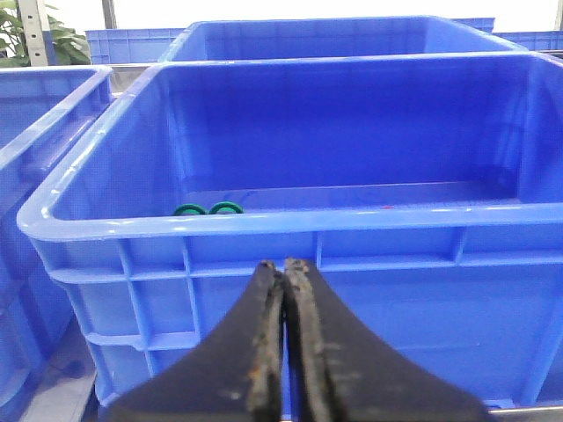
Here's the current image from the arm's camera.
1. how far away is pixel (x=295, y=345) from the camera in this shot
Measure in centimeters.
9.5 cm from the camera.
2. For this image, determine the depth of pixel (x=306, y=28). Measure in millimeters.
The camera is 750 mm from pixel (x=306, y=28).
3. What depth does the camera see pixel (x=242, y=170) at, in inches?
About 20.6 in.
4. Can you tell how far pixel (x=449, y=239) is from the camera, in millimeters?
Pixel (x=449, y=239) sits about 210 mm away.
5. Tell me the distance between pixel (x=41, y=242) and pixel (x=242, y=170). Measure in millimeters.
Just about 335 mm.
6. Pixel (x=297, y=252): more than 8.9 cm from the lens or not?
Yes.
